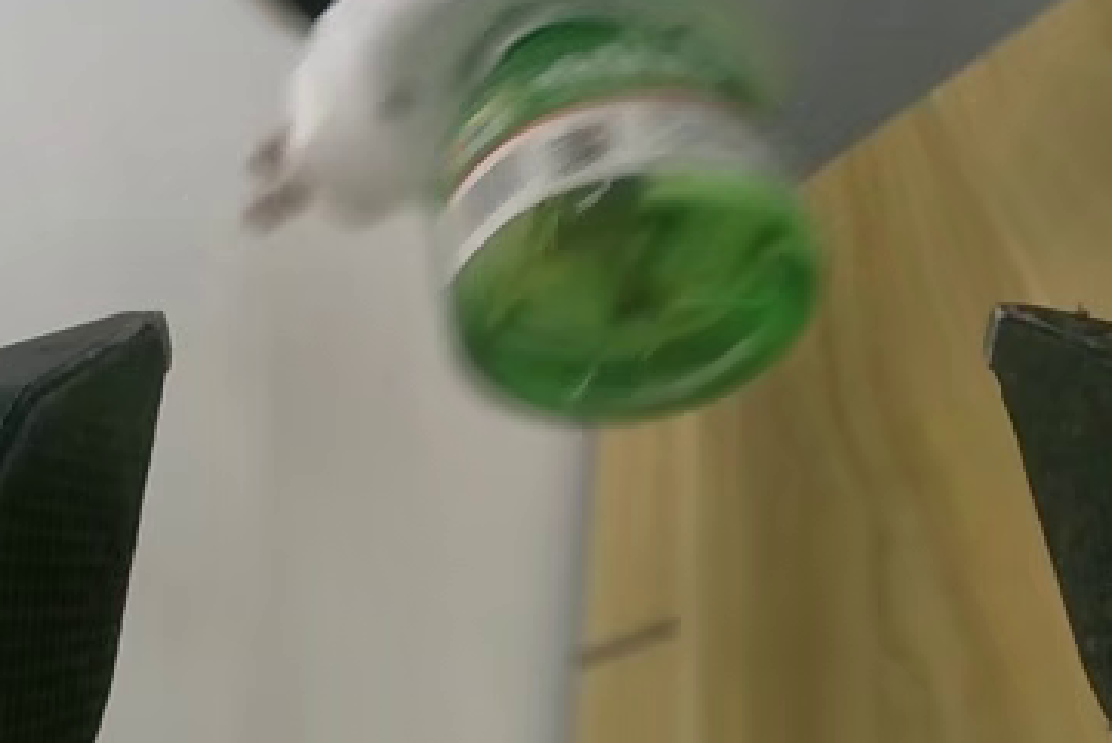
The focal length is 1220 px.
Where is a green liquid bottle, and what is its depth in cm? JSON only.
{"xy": [568, 155], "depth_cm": 12.4}
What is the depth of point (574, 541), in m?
0.49
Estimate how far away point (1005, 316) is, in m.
0.10
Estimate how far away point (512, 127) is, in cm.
13.1
